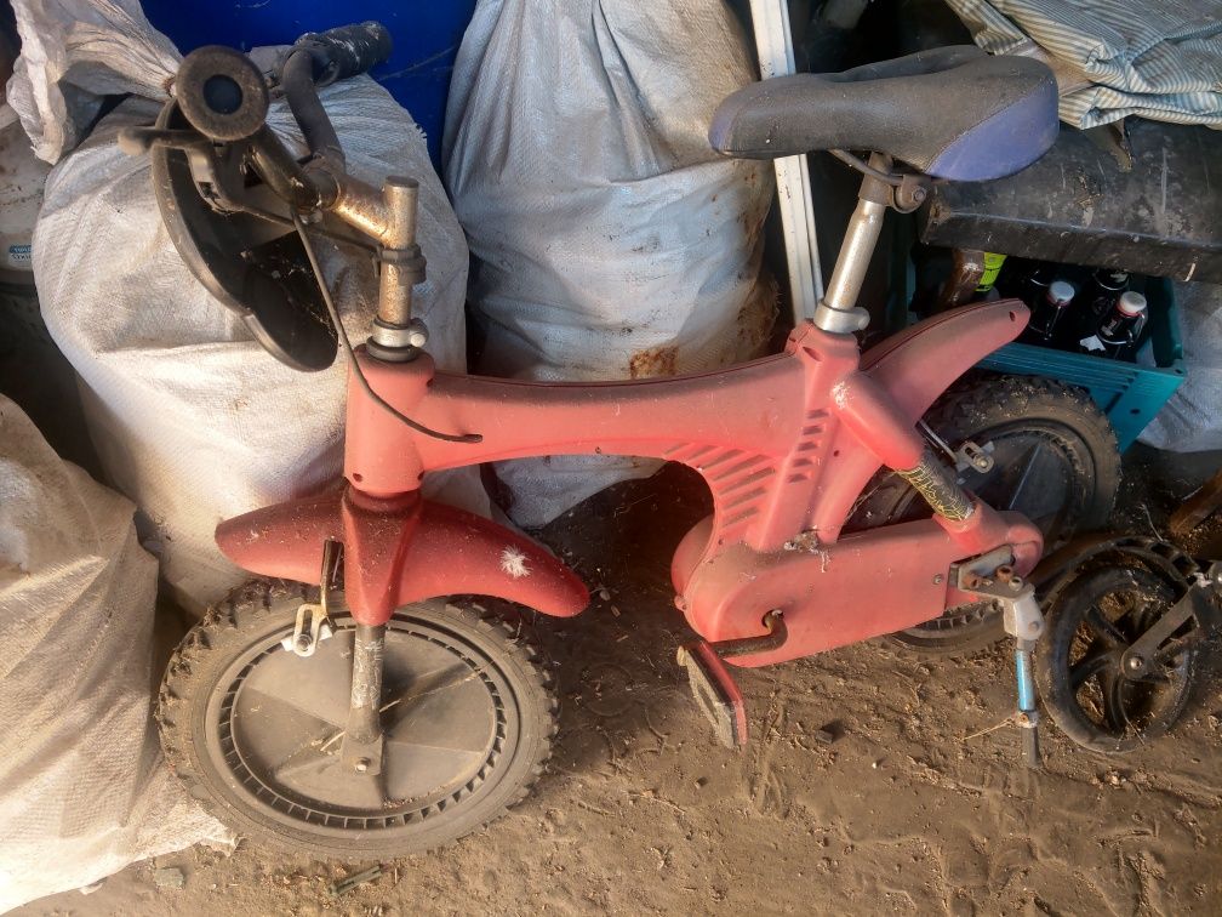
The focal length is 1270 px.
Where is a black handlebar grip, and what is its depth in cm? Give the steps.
Pixel: (347, 50)
Endpoints: (296, 46), (390, 40)
Size in pixels = sqrt((390 - 296)**2 + (46 - 40)**2) = 94 px
Real size ~ 6.7 cm
Distance = focal length * real size / size in pixels = 1270 * 6.7 / 94 = 90.5 cm
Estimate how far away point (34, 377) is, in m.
1.161
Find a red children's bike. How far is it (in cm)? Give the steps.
Pixel: (387, 559)
Endpoints: (166, 676), (1054, 134)
Size in pixels = sqrt((1054 - 166)**2 + (676 - 134)**2) = 1040 px
Real size ~ 86.2 cm
Distance = focal length * real size / size in pixels = 1270 * 86.2 / 1040 = 105.3 cm
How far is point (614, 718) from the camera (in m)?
1.309
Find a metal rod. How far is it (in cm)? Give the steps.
Pixel: (856, 256)
Endpoints: (833, 332), (884, 157)
Size in pixels = sqrt((884 - 833)**2 + (332 - 157)**2) = 182 px
Real size ~ 14.2 cm
Distance = focal length * real size / size in pixels = 1270 * 14.2 / 182 = 99.1 cm
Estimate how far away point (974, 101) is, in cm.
91.0
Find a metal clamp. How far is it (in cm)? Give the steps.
Pixel: (315, 613)
Endpoints: (301, 656), (337, 542)
Size in pixels = sqrt((337 - 301)**2 + (656 - 542)**2) = 120 px
Real size ~ 9.9 cm
Distance = focal length * real size / size in pixels = 1270 * 9.9 / 120 = 104.8 cm
